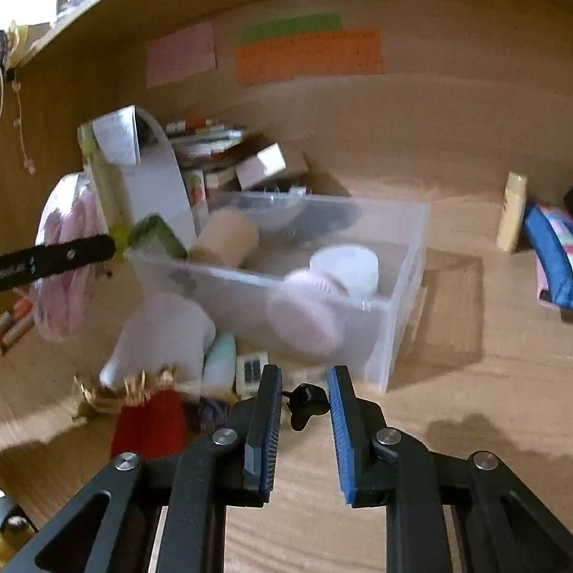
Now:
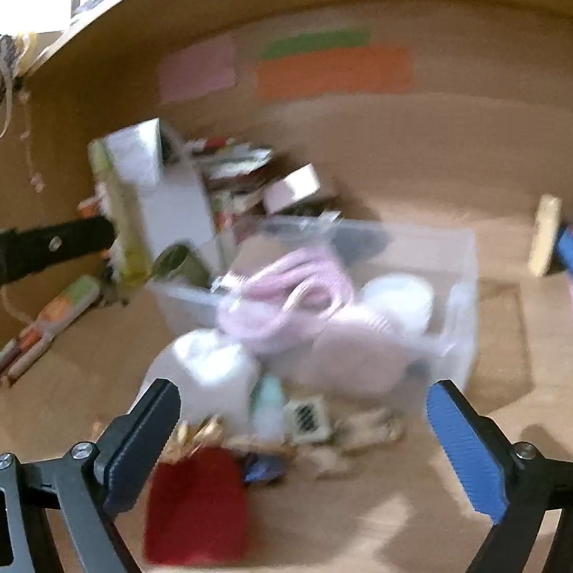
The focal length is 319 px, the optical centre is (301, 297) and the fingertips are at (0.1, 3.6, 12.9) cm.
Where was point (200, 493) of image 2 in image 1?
[150, 429]
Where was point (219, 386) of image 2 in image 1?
[179, 341]
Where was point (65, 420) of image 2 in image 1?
[50, 379]
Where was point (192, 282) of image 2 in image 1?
[165, 251]
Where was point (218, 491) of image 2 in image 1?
[164, 428]
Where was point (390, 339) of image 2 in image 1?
[331, 303]
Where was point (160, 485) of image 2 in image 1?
[120, 424]
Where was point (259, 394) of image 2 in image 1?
[214, 349]
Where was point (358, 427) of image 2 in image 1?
[298, 381]
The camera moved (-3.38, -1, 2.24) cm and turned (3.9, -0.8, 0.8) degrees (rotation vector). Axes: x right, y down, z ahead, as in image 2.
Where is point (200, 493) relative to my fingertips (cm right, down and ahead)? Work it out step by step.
Same point in image 1: (150, 429)
Lens distortion: too large to triangulate
Estimated depth ≈ 13.6 cm
Right of the camera ≈ -5.3 cm
Down from the camera ≈ 10.1 cm
From the fingertips = (right, down, depth) − fingertips = (-5.3, 10.1, 13.6) − (0.1, 3.6, 12.9) = (-5.4, 6.5, 0.7) cm
Between the fingers? no
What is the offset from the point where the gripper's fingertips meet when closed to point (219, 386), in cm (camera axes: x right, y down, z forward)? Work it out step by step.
Same point in image 1: (179, 341)
Lens distortion: too large to triangulate
Estimated depth ≈ 20.0 cm
Right of the camera ≈ -5.4 cm
Down from the camera ≈ 5.9 cm
From the fingertips = (right, down, depth) − fingertips = (-5.4, 5.9, 20.0) − (0.1, 3.6, 12.9) = (-5.5, 2.3, 7.1) cm
Between the fingers? no
